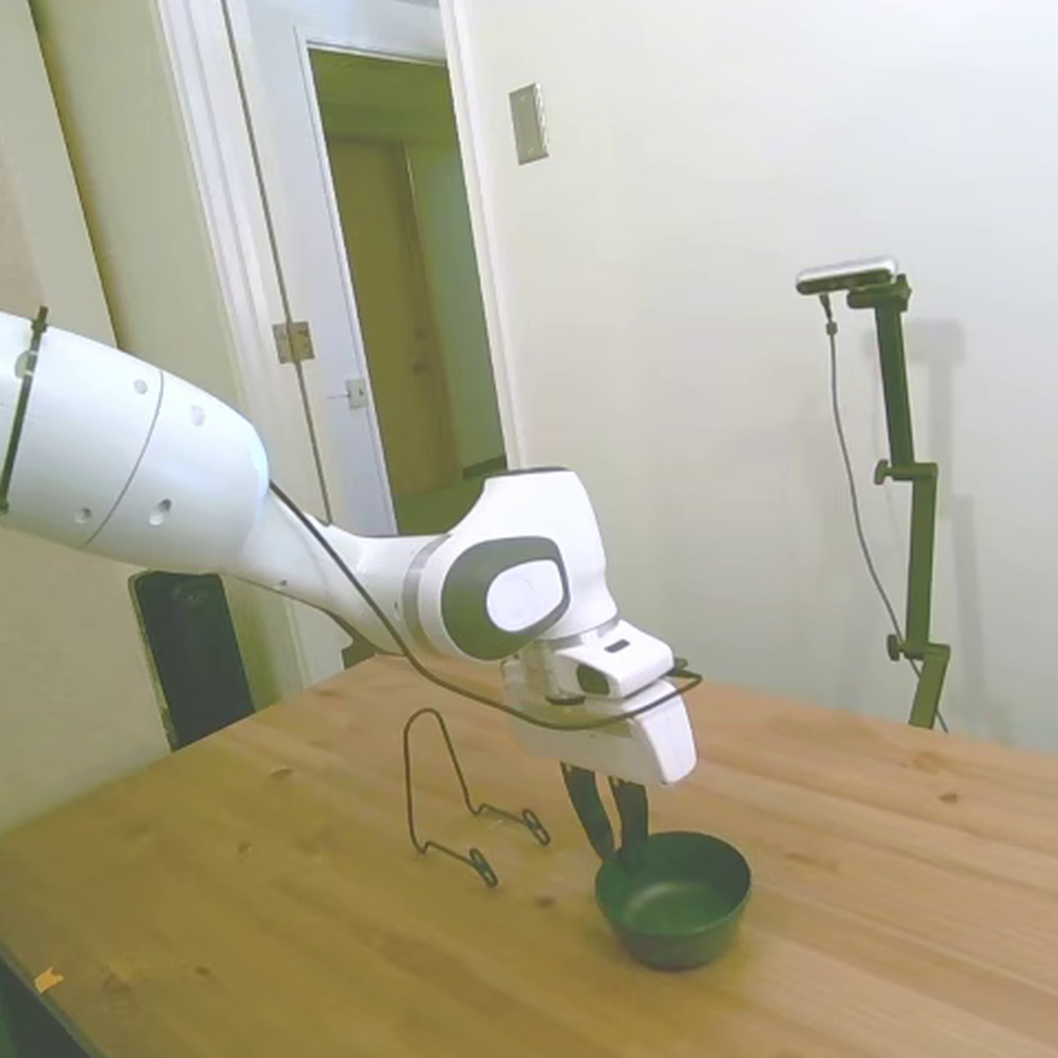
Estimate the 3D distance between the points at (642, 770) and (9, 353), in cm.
48.8
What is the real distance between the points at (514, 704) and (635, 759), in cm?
14.8
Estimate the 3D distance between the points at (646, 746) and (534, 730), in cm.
14.2
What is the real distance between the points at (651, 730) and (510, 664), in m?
0.190
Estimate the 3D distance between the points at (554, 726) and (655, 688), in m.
0.122
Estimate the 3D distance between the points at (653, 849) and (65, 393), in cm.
54.6
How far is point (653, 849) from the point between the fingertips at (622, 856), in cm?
3.9
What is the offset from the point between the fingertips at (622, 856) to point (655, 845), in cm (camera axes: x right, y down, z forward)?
2.6, -1.9, -2.6
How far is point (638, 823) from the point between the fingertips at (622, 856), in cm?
6.4
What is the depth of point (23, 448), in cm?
41.2
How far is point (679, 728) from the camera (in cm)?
65.4
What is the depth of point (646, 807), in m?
0.707
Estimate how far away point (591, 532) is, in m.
0.677
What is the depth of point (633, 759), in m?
0.669
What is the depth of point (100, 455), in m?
0.429
